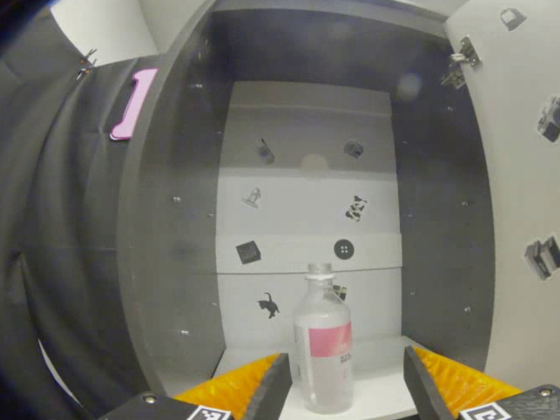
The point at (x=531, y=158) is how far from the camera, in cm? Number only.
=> 16.9
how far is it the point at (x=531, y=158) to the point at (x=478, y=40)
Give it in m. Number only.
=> 0.209
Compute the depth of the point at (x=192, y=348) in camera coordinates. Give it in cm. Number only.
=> 28.9
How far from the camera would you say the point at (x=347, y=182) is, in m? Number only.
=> 0.541
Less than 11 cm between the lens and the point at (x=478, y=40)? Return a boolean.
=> False
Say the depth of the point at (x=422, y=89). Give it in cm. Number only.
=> 40.4
